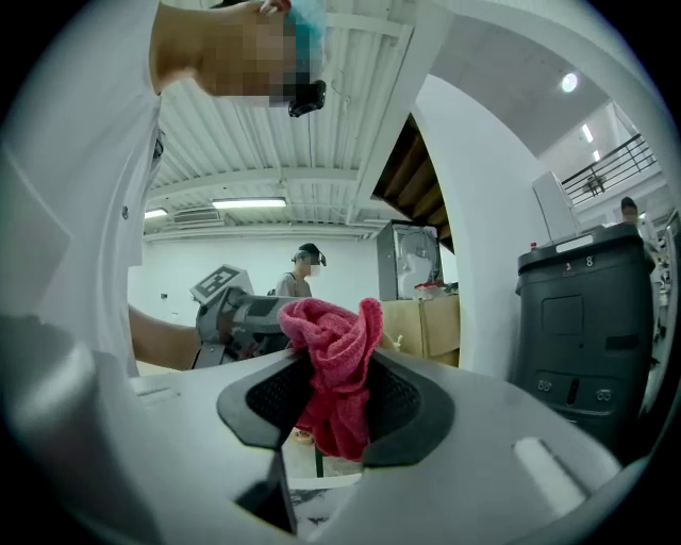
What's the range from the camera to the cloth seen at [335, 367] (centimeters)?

8.2 centimeters

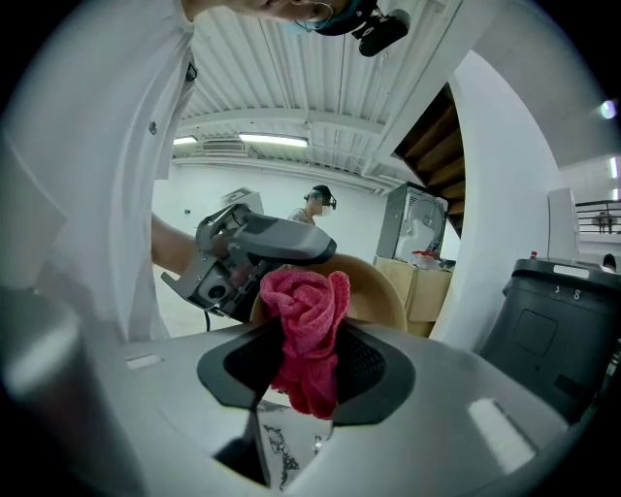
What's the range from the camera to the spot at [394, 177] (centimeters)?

246.8 centimeters

